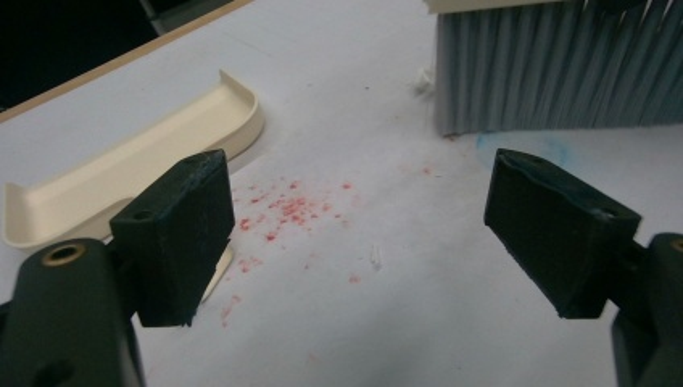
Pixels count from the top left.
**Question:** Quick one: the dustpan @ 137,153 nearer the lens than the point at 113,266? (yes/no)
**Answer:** no

